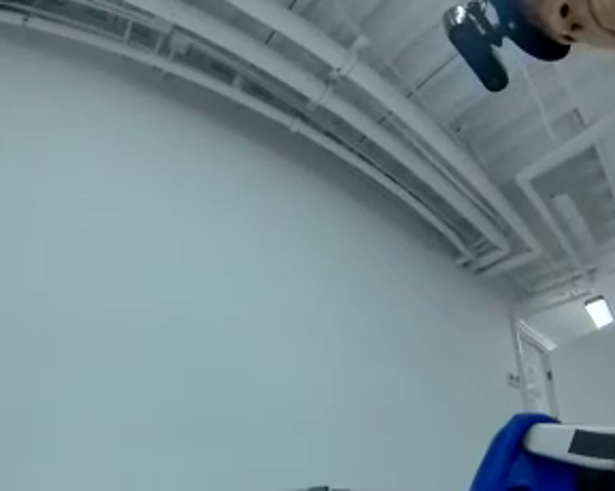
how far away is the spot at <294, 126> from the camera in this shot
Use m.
Approximately 1.407 m.
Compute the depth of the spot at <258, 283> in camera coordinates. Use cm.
Around 109.7 cm.
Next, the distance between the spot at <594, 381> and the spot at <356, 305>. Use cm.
238.3 cm
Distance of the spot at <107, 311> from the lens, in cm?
79.0 cm, roughly.
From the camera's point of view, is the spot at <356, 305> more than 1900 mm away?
No
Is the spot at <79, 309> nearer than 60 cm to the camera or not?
No
